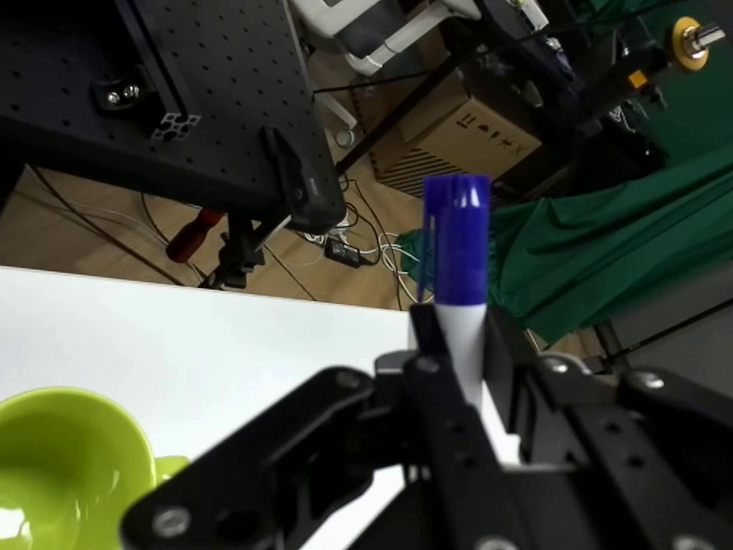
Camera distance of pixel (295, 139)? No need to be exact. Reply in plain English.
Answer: From the lens, pixel (295, 139) is about 0.56 metres away.
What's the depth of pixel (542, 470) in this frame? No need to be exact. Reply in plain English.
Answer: Seen from the camera, pixel (542, 470) lies at a depth of 0.10 metres.
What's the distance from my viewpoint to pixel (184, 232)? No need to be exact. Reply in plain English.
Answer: Pixel (184, 232) is at a depth of 0.61 metres.
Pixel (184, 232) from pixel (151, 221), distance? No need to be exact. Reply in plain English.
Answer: The real-world distance between pixel (184, 232) and pixel (151, 221) is approximately 0.85 metres.
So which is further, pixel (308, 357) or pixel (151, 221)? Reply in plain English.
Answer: Comparing pixel (308, 357) with pixel (151, 221), the object at greater depth is pixel (151, 221).
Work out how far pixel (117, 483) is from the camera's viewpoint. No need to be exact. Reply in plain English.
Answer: Along the camera's viewing axis, pixel (117, 483) is 0.30 metres out.
